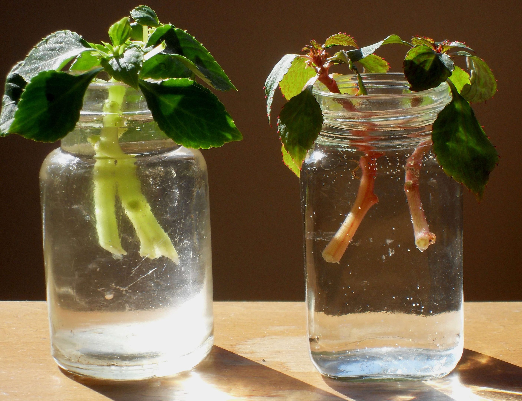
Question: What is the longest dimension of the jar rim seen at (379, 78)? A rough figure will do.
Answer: 7 cm.

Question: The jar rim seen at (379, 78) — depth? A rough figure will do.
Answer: 46 cm.

